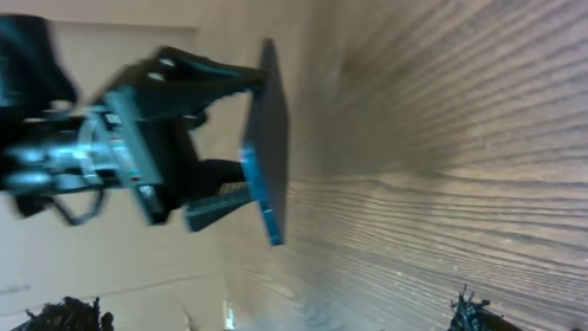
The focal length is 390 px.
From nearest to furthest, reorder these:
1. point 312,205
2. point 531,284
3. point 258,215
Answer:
point 531,284 → point 312,205 → point 258,215

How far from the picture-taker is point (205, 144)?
37.82 inches

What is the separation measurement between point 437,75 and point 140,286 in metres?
0.851

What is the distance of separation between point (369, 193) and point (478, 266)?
0.386 feet

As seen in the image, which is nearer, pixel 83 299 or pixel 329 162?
pixel 329 162

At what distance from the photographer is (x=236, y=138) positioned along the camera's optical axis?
71.0 cm

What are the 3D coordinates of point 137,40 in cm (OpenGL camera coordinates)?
(-37.9, 30.2, -92.1)

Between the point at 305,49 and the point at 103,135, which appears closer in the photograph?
the point at 103,135

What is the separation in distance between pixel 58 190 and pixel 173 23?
73.0cm

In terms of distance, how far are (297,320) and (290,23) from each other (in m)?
0.390

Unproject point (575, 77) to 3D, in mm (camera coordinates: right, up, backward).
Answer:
(132, 41, -187)

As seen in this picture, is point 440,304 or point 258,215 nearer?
point 440,304

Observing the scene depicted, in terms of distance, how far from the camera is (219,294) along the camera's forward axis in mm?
964

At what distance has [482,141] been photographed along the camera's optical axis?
236 millimetres

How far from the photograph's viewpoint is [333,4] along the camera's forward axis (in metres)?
0.367

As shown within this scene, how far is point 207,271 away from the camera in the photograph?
37.55 inches

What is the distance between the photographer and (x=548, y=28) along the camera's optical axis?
19.6 centimetres

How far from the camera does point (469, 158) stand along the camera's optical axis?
0.246m

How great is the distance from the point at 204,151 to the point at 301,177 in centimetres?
56.3

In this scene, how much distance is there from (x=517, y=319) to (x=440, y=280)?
5.8cm

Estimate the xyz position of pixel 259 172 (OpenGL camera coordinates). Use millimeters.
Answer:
(-18, -3, -196)

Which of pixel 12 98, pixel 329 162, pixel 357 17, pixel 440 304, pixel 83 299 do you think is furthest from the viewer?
pixel 83 299

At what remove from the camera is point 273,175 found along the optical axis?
0.228 metres
